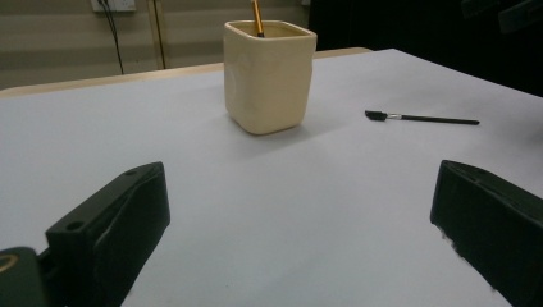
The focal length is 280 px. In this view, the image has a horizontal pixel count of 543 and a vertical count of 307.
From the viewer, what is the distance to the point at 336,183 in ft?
0.869

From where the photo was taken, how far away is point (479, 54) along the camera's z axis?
973mm

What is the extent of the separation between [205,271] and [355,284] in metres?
0.100

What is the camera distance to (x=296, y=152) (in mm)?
302

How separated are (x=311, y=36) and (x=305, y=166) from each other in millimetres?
133

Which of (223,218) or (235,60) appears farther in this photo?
(235,60)

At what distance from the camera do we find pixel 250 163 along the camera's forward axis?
0.920 feet

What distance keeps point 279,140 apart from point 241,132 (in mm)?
46

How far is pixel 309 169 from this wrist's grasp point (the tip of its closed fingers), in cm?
17.0

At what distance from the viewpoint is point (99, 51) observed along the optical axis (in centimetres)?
125.4

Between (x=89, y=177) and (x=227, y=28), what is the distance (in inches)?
7.73

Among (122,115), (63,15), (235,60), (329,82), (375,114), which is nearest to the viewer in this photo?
(235,60)

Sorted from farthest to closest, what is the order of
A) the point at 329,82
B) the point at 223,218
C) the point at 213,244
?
1. the point at 329,82
2. the point at 223,218
3. the point at 213,244

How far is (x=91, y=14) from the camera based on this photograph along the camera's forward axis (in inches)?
46.19

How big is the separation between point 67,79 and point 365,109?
1371 millimetres

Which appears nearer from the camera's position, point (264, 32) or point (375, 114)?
point (264, 32)

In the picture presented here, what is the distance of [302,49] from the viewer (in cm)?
28.0

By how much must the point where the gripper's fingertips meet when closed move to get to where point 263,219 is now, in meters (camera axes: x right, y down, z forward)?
(-0.017, 0.047, 0.110)

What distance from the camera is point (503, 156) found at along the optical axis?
1.080ft

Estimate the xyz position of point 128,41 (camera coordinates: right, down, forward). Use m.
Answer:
(-0.675, -0.530, 1.308)

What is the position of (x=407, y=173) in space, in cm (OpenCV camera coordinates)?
(14.2, 2.1, 28.6)

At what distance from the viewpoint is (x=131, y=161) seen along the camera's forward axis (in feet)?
0.881

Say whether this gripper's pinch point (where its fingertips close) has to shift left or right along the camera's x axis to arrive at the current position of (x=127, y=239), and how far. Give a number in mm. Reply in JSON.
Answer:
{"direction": "left", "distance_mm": 45}

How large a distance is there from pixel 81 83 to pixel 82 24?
96.4 centimetres

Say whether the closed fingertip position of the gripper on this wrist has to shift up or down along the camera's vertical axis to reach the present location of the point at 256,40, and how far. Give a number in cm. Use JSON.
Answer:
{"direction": "up", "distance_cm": 11.1}

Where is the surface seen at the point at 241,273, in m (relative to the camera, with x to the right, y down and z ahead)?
(-0.019, 0.080, 0.184)

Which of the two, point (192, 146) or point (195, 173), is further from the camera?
point (192, 146)
